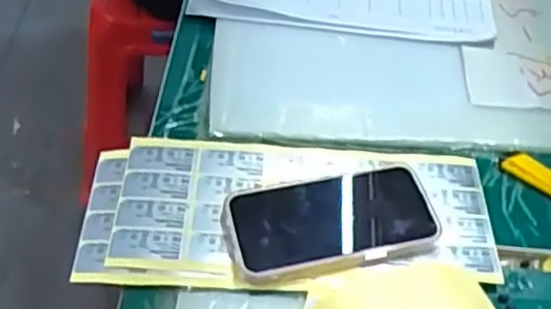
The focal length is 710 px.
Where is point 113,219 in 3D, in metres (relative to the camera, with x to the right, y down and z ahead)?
(-0.118, 0.047, 0.517)

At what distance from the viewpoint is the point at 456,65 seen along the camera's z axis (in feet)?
2.098

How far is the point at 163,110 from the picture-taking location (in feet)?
1.956

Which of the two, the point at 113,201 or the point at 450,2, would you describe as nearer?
the point at 113,201

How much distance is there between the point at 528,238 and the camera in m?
0.519

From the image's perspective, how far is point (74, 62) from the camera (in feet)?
5.737

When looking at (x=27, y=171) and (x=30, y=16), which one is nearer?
(x=27, y=171)

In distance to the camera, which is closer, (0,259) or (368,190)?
(368,190)

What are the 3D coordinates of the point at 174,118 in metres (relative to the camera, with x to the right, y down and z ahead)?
(-0.084, -0.030, 0.590)

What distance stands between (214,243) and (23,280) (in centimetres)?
96.5

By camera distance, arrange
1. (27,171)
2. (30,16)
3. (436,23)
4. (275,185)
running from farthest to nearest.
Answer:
(30,16) > (27,171) > (436,23) > (275,185)

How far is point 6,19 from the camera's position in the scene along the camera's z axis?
1916mm

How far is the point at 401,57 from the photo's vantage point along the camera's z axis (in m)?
0.645

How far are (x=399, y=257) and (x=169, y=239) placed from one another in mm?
163

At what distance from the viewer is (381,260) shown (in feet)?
1.622

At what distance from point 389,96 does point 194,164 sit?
0.179 m

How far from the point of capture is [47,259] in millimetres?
1368

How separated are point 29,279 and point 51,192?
19.6cm

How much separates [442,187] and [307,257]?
0.439ft

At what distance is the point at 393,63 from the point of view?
2.093 feet

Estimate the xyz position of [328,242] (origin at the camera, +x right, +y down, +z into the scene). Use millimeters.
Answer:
(37, 62, 495)

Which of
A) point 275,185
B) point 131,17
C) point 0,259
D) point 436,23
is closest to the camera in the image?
point 275,185

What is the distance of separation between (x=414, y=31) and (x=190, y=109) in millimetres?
229
